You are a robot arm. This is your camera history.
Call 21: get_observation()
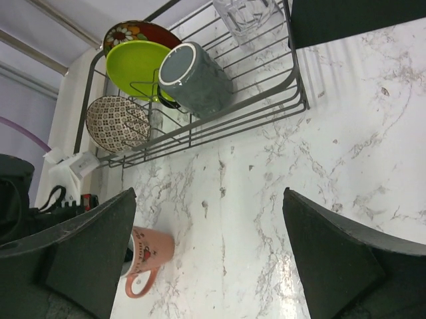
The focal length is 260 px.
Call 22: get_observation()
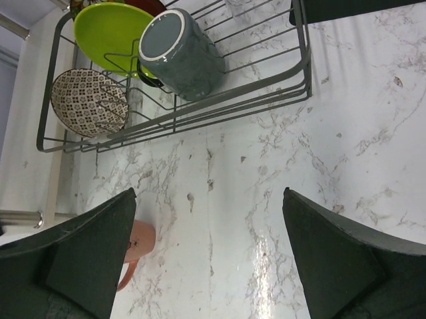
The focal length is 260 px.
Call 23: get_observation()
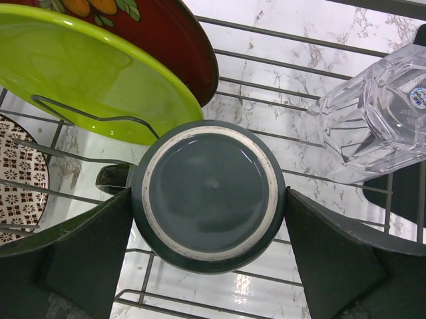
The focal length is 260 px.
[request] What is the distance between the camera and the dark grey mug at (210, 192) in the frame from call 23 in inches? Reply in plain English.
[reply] 5.2 in from the camera.
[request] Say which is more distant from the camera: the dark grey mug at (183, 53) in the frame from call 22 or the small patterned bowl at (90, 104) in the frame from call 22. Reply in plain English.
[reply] The small patterned bowl is further.
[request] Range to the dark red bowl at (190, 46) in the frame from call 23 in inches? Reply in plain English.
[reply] It's 6.0 in away.
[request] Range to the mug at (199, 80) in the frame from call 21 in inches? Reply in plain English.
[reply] Roughly 14.3 in.
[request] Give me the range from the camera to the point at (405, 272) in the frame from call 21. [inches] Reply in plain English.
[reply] Roughly 2.2 in.
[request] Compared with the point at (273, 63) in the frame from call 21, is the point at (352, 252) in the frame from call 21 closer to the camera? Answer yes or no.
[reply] yes
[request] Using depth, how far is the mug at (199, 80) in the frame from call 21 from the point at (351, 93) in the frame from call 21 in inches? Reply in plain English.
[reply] Somewhere around 7.9 in.
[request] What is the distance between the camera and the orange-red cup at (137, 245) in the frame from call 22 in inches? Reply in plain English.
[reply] Somewhere near 13.7 in.
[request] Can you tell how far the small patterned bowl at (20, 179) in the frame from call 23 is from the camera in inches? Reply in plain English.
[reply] About 8.3 in.
